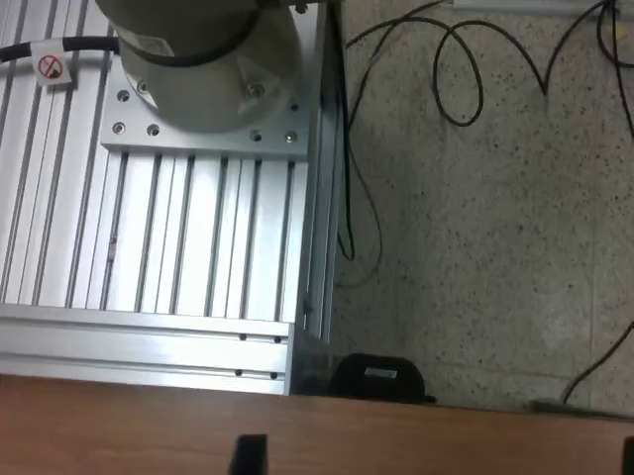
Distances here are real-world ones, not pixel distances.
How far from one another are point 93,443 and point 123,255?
17.7 centimetres

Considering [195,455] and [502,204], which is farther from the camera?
[502,204]

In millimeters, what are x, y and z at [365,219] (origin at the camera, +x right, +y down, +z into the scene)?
(108, -45, 1327)

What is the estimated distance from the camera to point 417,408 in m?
0.543

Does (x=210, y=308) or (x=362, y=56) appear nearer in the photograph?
(x=210, y=308)

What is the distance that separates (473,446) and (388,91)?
0.998 m

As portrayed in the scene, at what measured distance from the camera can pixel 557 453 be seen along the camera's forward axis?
528 mm

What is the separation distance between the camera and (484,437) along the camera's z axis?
0.534 meters

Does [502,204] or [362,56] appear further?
[362,56]

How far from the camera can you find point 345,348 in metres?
1.275

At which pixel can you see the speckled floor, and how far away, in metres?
[475,228], 1.306 metres

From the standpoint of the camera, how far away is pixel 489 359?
4.100 feet

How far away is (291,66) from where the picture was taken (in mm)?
515

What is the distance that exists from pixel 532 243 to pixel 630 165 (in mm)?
274

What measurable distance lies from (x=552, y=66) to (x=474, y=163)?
0.289 m

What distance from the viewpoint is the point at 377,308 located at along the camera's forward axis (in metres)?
1.286

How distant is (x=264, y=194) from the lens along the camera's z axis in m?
0.528

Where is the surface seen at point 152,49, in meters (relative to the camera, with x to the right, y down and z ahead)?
(-0.112, -0.130, 0.418)
